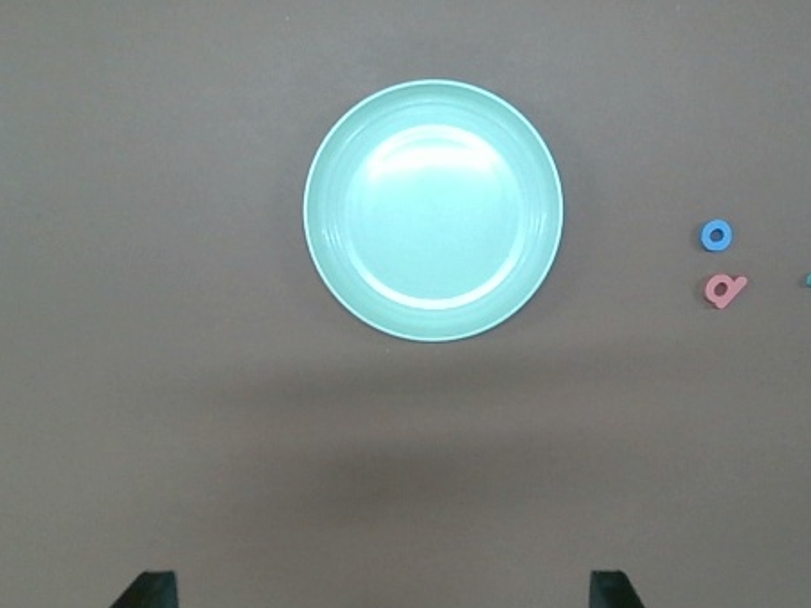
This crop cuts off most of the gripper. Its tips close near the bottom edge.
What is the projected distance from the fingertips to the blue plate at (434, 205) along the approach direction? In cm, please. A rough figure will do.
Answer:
40 centimeters.
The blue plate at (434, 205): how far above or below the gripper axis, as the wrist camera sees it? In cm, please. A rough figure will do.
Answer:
12 centimeters up.
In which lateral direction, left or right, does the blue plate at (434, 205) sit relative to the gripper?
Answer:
Right.
